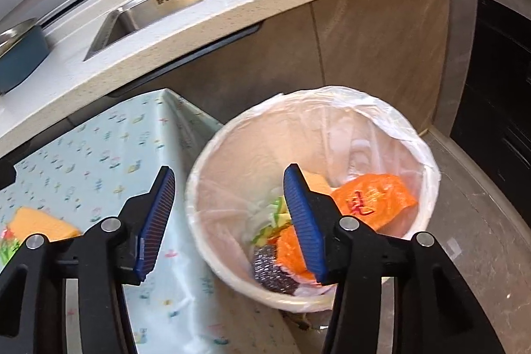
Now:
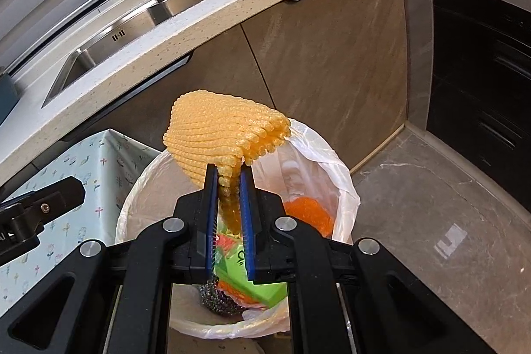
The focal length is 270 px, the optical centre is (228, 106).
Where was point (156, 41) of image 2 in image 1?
[228, 5]
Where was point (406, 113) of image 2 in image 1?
[432, 117]
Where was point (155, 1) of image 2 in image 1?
out of view
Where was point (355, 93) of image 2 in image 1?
[395, 90]
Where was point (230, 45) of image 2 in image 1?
[297, 22]
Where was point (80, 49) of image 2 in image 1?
[122, 8]
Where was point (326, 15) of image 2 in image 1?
[384, 9]
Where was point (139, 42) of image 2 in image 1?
[202, 5]
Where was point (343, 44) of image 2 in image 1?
[393, 40]
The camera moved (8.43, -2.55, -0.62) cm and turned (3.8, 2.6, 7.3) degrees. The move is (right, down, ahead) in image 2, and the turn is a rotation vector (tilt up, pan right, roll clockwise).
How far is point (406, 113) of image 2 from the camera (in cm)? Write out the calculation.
Match in image 1: (432, 117)
Lens distortion: too large to triangulate
Depth by eye: about 89.6 cm
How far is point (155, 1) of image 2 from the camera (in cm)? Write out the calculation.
Match in image 1: out of view, so can't triangulate
Depth by eye: about 85.1 cm
